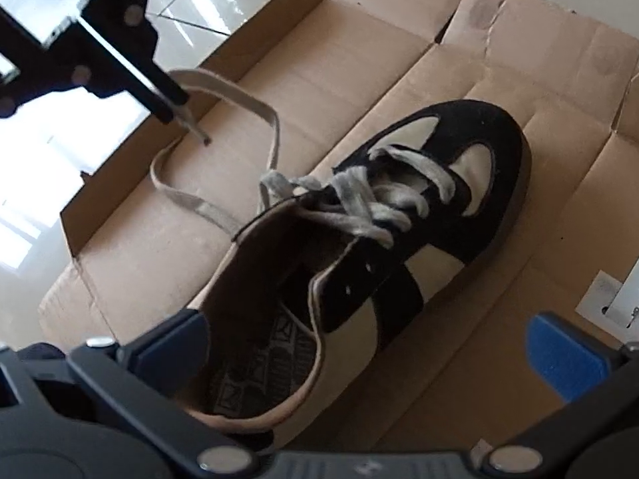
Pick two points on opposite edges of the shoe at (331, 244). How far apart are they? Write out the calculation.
Physical size ≈ 9.7 cm
Opposite edges: (266, 173), (406, 325)
Size in the image = √((406 - 266)² + (325 - 173)²) = 207 px
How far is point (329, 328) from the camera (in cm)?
19.2
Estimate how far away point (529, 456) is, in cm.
5.5
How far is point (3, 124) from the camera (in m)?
0.520
